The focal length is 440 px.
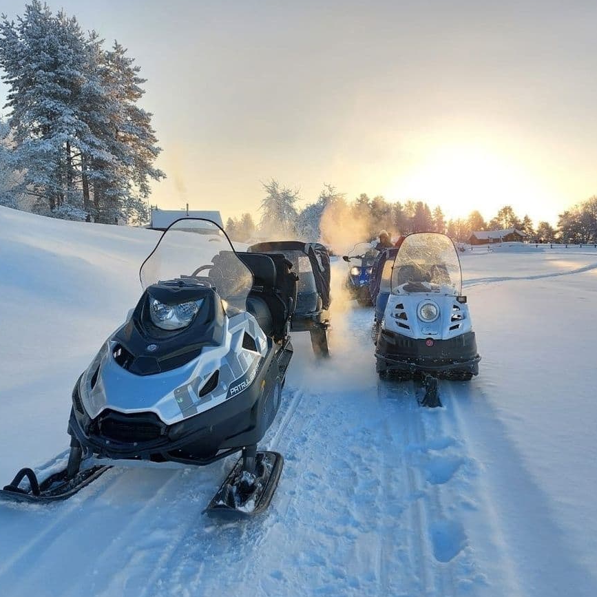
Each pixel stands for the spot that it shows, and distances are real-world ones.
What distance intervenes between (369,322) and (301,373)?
3873 mm

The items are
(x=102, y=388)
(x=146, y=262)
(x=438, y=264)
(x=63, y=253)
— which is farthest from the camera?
(x=63, y=253)

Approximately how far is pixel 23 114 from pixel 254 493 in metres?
27.4

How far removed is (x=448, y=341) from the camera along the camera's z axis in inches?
186

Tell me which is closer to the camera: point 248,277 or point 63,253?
point 248,277

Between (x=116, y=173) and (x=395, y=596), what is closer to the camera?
(x=395, y=596)

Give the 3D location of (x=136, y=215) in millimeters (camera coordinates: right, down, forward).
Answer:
(-10466, -5382, 28151)

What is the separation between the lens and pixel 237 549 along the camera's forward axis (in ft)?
8.10

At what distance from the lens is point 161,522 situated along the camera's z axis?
2.67m

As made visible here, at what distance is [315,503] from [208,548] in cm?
76

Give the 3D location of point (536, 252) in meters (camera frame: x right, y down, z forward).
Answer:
(22.98, -4.45, 42.97)

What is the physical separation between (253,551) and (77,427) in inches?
50.6

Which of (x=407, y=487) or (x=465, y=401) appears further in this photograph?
(x=465, y=401)

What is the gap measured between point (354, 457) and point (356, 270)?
9.01 metres

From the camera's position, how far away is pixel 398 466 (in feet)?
11.2

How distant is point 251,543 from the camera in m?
2.52

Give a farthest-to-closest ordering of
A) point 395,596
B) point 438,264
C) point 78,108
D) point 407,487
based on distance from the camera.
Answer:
point 78,108
point 438,264
point 407,487
point 395,596

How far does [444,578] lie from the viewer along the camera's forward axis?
7.48 ft

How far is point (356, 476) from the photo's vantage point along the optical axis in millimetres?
3264

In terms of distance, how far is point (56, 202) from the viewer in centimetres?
2486

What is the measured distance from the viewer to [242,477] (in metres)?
2.85

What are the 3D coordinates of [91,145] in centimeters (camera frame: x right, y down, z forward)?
(-1125, -829, 2360)

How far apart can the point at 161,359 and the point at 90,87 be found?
2519 centimetres
